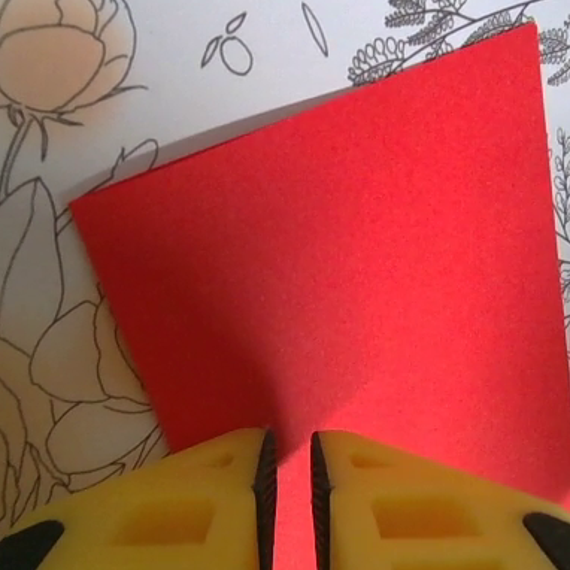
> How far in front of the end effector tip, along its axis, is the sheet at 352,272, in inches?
0.7 inches
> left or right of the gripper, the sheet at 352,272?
right
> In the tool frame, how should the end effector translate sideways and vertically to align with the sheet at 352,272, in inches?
right: 0.4 inches, up: 0.9 inches
